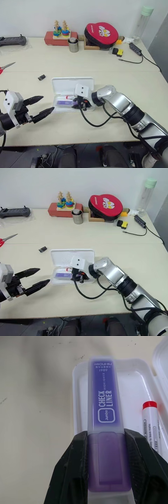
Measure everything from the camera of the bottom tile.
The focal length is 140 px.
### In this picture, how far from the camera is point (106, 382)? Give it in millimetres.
Approximately 114 mm.

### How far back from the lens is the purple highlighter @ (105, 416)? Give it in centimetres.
The camera is 9.8 cm from the purple highlighter @ (105, 416).

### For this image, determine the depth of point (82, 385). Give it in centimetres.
The depth is 15.6 cm.

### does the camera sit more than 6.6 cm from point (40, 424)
Yes

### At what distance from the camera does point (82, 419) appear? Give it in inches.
Somewhere near 5.5 in.

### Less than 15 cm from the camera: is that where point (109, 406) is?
Yes

